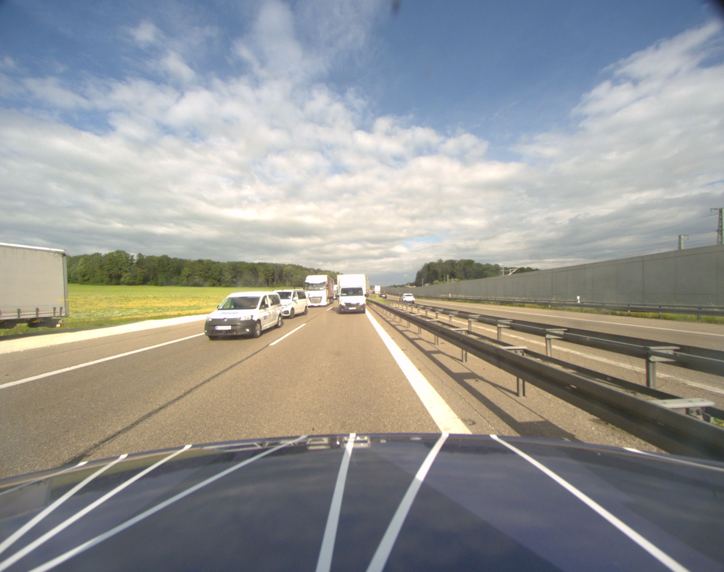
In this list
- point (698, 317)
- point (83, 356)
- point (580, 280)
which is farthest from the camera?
point (580, 280)

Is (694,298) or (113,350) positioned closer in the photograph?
(113,350)

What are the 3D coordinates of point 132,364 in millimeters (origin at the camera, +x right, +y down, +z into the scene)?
(-6008, 2051, 6871)

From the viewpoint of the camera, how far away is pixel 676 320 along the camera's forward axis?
57.2ft

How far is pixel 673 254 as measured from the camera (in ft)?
73.2

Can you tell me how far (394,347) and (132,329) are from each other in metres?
16.0

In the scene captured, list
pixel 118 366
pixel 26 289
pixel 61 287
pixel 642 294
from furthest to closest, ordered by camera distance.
pixel 642 294
pixel 61 287
pixel 26 289
pixel 118 366

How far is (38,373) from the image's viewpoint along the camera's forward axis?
20.2ft

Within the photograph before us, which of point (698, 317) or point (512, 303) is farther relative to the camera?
point (512, 303)

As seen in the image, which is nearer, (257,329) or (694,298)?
(257,329)

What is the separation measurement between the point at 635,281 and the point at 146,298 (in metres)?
94.6

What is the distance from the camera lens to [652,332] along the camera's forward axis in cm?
1157

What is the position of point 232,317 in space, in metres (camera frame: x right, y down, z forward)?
(-4.60, 1.11, 9.45)

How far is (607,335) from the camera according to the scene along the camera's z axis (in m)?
10.9

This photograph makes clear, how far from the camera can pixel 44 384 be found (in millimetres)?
5282

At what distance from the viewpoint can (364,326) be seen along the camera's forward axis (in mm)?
13347

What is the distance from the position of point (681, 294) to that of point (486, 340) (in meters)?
23.5

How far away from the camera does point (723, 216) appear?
3590 centimetres

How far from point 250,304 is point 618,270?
32.5m

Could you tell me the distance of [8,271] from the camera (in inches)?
427

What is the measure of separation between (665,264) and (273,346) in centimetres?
3073

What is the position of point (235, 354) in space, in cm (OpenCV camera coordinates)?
(-367, 198, 769)

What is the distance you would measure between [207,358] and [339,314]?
562 inches
